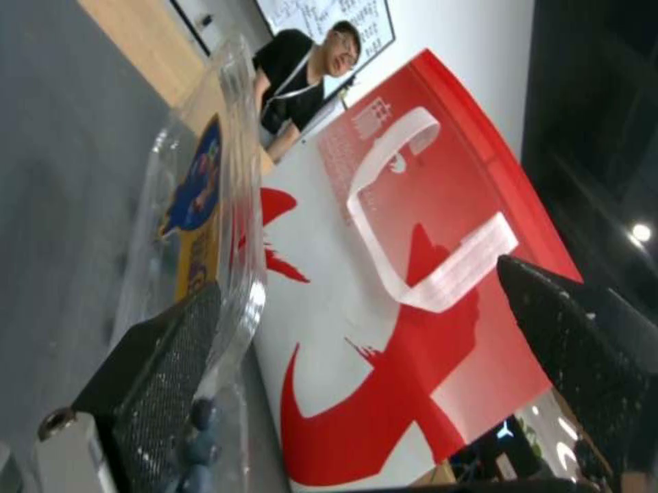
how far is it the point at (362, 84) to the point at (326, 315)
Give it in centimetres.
Straight line: 300.5 centimetres.
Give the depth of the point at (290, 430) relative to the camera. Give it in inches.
The depth is 12.5 inches.
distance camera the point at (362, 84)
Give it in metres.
It's roughly 3.049 metres from the lens.
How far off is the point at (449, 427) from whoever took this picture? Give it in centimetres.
The camera is 26.4 centimetres from the point at (449, 427).
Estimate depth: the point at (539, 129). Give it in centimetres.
Depth: 393.8 centimetres.
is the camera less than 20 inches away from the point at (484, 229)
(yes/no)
Yes
